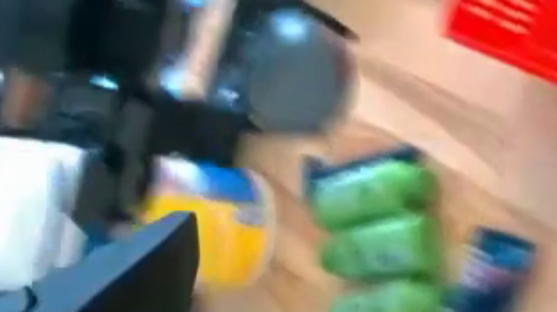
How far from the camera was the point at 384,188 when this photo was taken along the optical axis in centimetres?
38.0

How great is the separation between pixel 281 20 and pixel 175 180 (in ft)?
0.87

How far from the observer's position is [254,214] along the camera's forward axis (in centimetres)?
51.2

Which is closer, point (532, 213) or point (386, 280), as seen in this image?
point (532, 213)

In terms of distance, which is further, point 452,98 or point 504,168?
point 452,98

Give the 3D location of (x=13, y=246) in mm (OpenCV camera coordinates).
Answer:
(-184, 64, 436)

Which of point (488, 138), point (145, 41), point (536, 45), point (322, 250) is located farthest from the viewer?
point (322, 250)

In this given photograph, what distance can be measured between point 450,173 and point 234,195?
207mm

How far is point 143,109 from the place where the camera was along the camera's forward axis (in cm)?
26.2

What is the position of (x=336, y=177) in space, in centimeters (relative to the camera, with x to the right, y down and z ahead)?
(4.4, 1.6, 43.0)

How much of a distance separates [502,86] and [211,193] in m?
0.26

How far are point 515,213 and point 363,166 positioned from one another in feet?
0.39

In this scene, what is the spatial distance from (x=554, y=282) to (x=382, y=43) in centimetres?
22.1

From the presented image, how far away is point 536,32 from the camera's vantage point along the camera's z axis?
30.5 centimetres

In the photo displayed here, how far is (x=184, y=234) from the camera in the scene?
0.10m

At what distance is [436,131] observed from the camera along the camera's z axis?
15.03 inches

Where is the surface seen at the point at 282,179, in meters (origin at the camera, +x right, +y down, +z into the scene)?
(0.006, 0.021, 0.528)

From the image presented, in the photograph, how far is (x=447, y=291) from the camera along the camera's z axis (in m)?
0.35

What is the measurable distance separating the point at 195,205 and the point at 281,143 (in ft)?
0.33

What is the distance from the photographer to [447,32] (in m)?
0.30

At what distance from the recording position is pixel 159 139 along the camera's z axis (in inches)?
10.56

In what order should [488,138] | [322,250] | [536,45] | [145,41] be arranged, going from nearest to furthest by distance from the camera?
[145,41] → [536,45] → [488,138] → [322,250]
